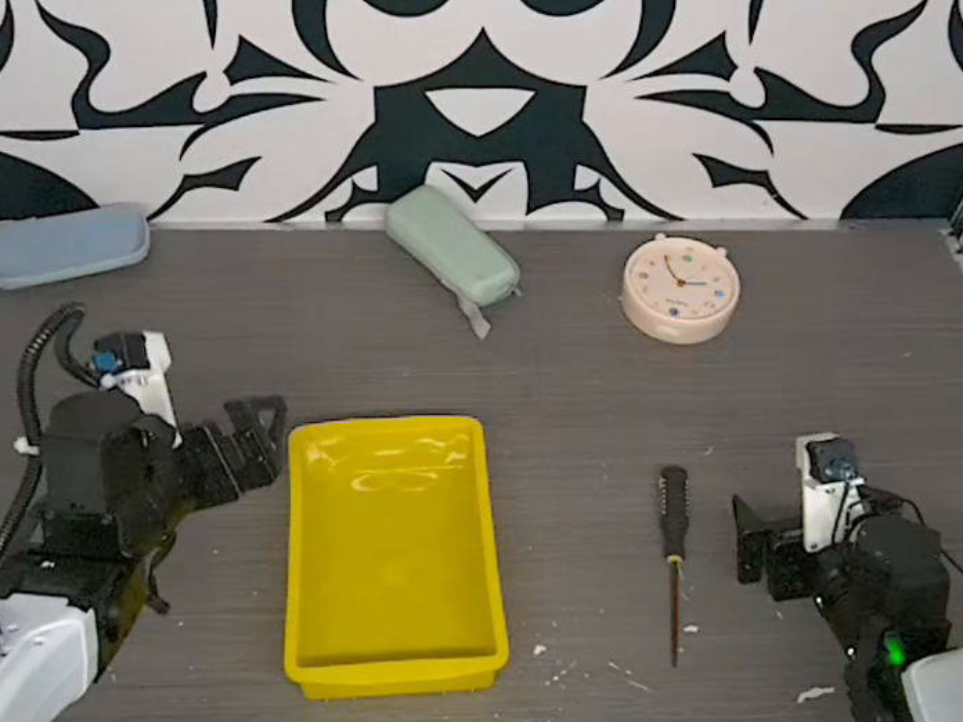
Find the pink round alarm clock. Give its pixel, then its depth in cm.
(678, 289), 114.2 cm
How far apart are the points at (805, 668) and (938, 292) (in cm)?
52.7
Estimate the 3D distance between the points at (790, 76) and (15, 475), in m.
0.882
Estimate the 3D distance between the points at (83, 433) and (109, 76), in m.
0.592
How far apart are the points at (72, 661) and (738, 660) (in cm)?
57.1
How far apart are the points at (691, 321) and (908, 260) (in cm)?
31.5
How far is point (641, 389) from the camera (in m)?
1.128
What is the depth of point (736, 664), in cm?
90.6
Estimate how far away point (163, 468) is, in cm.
75.2
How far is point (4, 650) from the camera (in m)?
0.556
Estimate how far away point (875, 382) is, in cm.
113.0
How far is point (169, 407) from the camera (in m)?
0.775
